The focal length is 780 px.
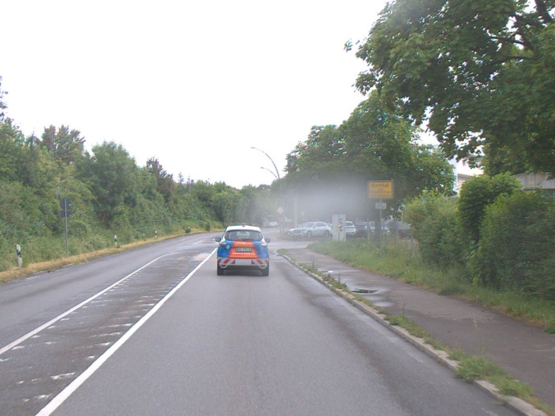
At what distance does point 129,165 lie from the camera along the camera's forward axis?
71.0 m

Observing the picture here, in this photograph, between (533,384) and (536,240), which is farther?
(536,240)

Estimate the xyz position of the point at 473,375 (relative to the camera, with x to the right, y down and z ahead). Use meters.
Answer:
(2.01, 1.64, 8.05)

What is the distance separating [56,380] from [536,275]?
457 inches

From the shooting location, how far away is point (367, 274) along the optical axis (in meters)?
24.5

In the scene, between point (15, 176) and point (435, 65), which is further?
point (15, 176)

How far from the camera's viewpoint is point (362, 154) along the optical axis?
5323 cm

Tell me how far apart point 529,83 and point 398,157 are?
42.1m

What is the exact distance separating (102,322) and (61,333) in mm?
1344

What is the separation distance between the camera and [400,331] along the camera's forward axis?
11.8 metres

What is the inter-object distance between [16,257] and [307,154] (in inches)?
1061

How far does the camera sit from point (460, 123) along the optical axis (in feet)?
45.0

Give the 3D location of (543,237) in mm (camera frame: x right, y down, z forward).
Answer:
(5192, 546, 15363)

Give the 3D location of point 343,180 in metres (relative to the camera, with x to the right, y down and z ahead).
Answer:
(4.53, -1.79, 54.32)

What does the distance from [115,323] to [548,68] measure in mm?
7963

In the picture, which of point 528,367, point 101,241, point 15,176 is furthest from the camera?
point 101,241

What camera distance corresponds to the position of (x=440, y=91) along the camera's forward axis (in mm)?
14545

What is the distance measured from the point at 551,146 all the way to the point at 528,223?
2.08 metres

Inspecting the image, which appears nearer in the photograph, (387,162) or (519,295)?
(519,295)

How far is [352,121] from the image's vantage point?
179ft

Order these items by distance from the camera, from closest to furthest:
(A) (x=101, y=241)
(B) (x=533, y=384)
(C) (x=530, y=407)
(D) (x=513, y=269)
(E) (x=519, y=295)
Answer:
1. (C) (x=530, y=407)
2. (B) (x=533, y=384)
3. (E) (x=519, y=295)
4. (D) (x=513, y=269)
5. (A) (x=101, y=241)

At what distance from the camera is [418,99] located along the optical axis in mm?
14434

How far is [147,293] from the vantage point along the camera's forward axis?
718 inches
